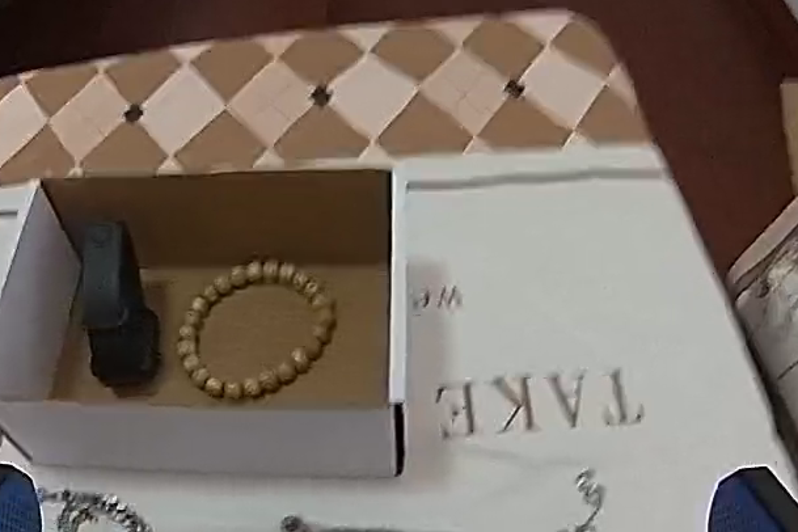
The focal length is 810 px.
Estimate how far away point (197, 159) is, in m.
0.467
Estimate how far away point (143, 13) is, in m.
1.302
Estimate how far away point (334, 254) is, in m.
0.410
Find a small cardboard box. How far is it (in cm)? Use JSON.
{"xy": [330, 423], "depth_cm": 30.2}
